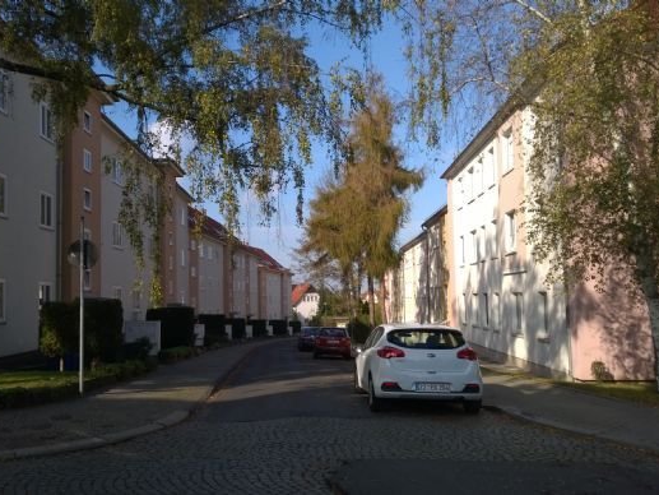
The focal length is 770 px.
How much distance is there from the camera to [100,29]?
10343mm

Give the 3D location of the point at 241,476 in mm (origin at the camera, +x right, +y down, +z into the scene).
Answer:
(-887, 2305, 7691)

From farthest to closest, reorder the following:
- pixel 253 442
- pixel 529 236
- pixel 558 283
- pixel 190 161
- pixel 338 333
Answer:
pixel 338 333 → pixel 558 283 → pixel 529 236 → pixel 190 161 → pixel 253 442

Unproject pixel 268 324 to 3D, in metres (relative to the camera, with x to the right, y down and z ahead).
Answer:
(-6.00, 7.55, 74.83)

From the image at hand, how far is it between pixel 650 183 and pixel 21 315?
711 inches

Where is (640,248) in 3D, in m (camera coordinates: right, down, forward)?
(5.64, 0.01, 14.13)

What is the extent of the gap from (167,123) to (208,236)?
47911 mm

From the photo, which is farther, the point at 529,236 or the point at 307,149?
the point at 529,236

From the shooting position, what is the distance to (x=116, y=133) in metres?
34.4

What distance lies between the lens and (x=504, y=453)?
30.1 ft

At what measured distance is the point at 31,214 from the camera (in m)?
24.0

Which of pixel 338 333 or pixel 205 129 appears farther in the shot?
pixel 338 333

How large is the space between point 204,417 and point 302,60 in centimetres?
592

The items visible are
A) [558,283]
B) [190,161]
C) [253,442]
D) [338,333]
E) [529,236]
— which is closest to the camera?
[253,442]

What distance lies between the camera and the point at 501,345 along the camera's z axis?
91.0ft

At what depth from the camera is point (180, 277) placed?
50.6m

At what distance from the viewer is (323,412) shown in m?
12.9

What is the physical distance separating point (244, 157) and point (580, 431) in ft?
20.7

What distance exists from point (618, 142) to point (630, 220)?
1395 mm

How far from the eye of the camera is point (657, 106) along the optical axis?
12.9 metres

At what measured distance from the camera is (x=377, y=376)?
41.9 feet

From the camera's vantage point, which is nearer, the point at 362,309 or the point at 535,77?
the point at 535,77

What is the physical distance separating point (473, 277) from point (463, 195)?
4.32m
